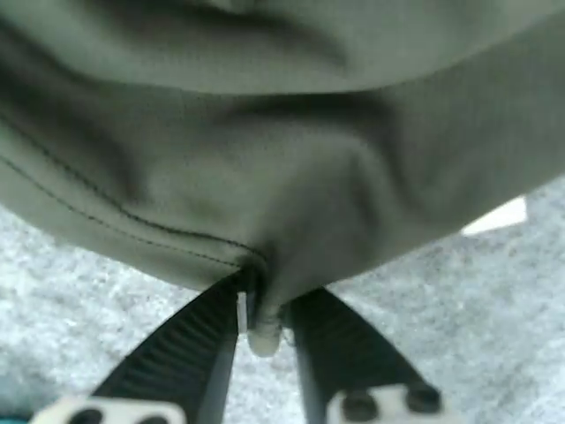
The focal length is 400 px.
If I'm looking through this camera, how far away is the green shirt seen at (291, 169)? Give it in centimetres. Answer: The green shirt seen at (291, 169) lies at roughly 9.7 cm from the camera.
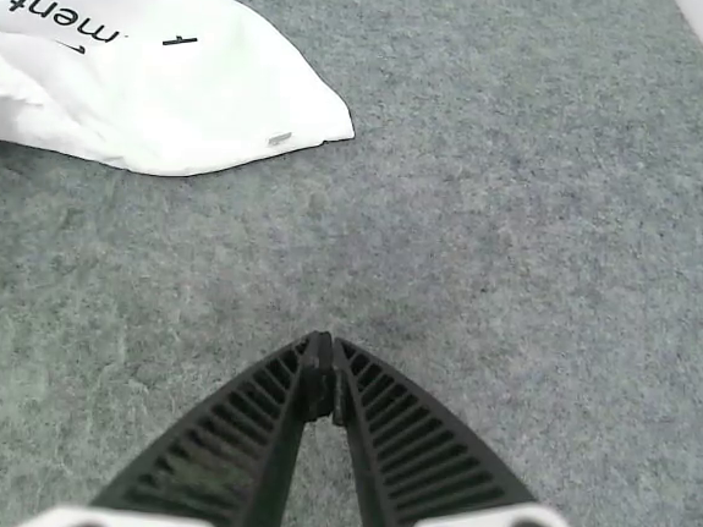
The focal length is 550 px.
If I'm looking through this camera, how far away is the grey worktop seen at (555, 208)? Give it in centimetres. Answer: The grey worktop seen at (555, 208) lies at roughly 33.6 cm from the camera.
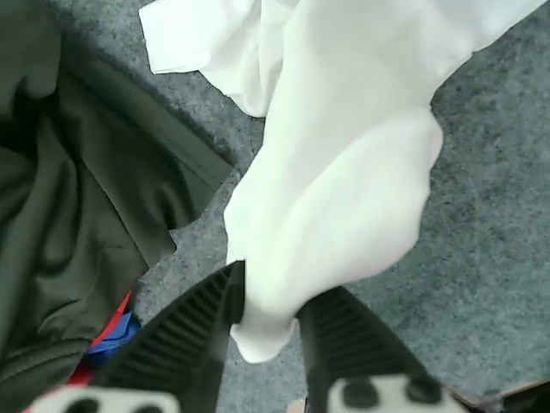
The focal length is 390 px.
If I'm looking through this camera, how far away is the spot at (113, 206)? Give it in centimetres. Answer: The spot at (113, 206) lies at roughly 17.8 cm from the camera.
